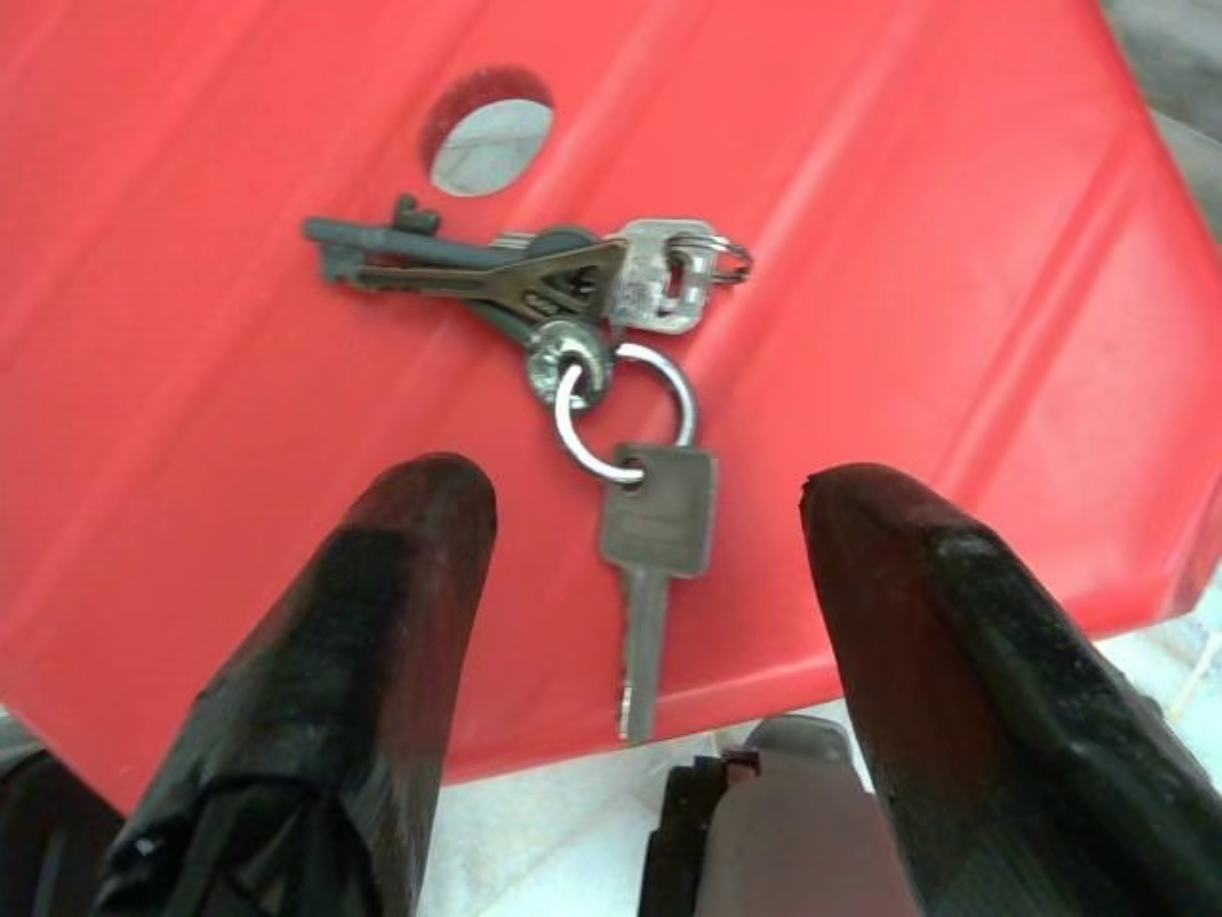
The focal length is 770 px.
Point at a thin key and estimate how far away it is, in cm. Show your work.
Pixel: (655, 535)
Endpoints: (634, 742), (665, 447)
Apparent size = sqrt((665 - 634)^2 + (742 - 447)^2) = 297 px
Physical size ≈ 4.9 cm
Depth = focal length * physical size / apparent size = 770 * 4.9 / 297 = 12.7 cm
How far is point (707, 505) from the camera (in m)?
0.131
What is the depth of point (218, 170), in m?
0.167
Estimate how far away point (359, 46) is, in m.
0.168
